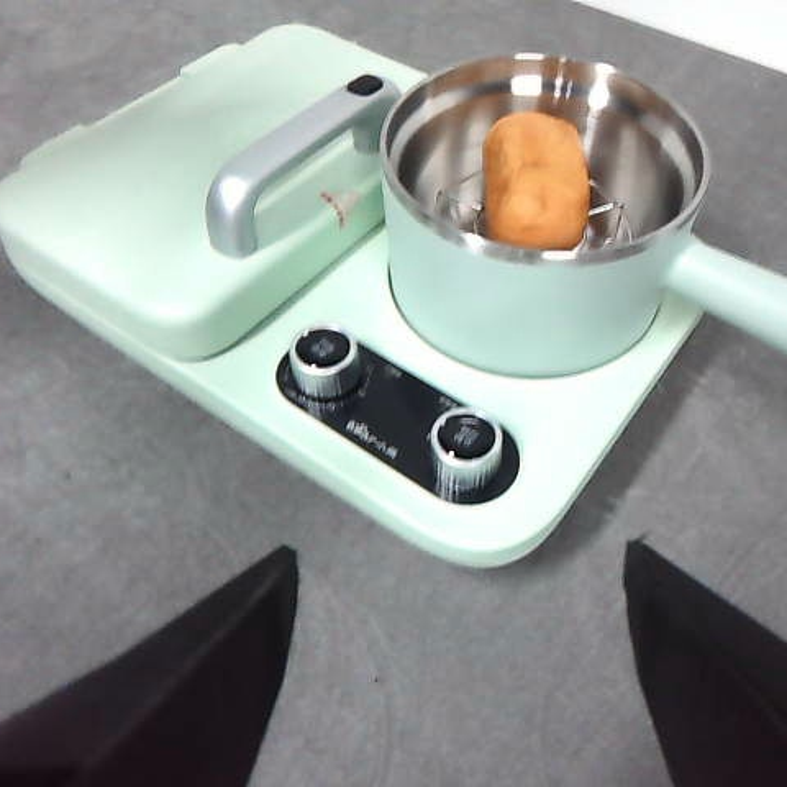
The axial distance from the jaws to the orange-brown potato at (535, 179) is 25.5 cm.
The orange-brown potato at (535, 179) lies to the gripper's right.
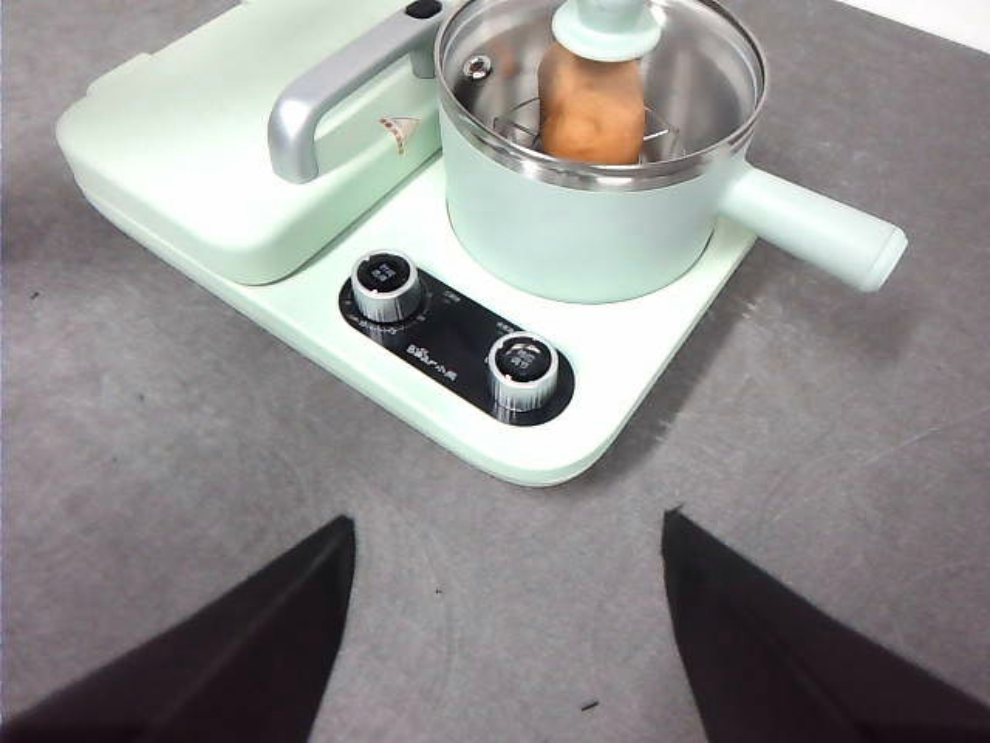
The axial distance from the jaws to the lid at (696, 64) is 29.0 cm.
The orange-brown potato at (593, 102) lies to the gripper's right.
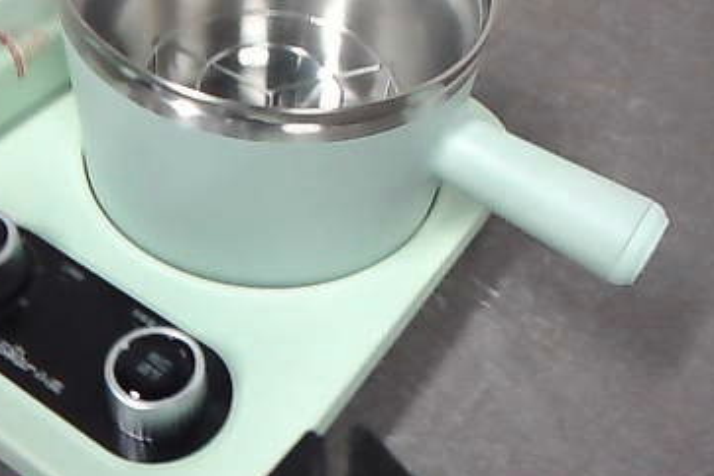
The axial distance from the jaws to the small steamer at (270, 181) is 17.8 cm.
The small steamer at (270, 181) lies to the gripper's left.
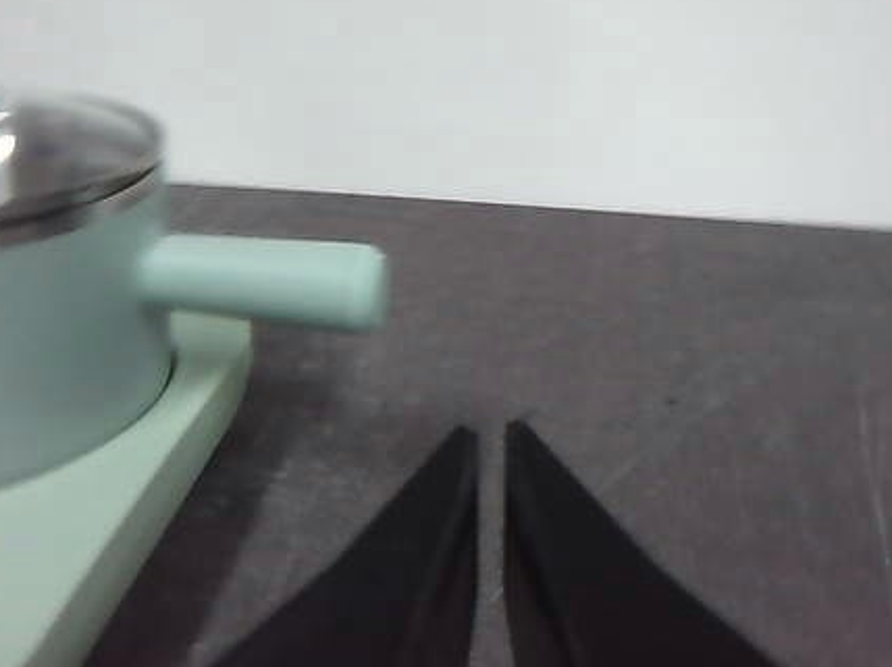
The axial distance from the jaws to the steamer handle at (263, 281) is 18.5 cm.
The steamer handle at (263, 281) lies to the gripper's left.
